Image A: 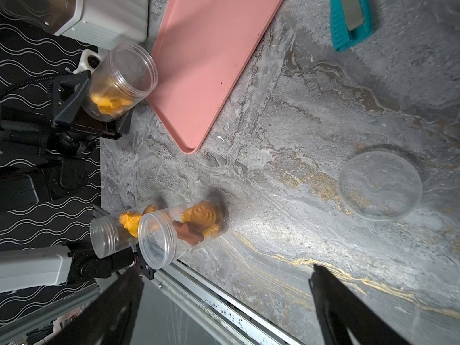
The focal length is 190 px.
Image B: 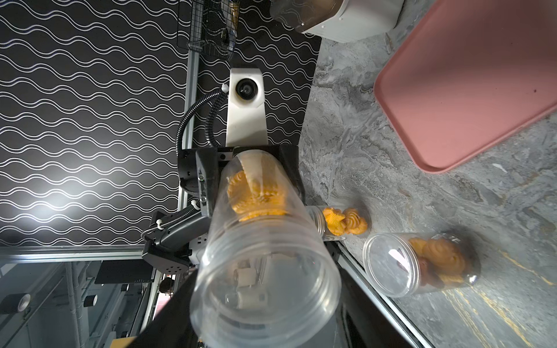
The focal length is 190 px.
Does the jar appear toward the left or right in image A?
left
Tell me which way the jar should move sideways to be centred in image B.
left
